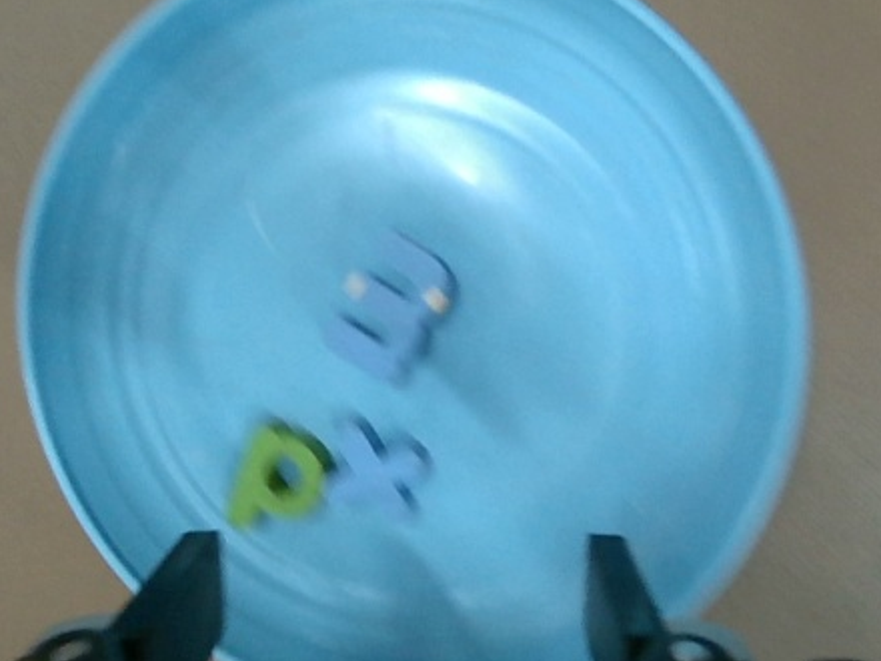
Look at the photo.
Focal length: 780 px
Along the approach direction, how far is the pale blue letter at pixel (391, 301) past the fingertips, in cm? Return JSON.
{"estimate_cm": 4.8}
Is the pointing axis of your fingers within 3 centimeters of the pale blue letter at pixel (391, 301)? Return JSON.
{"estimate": false}
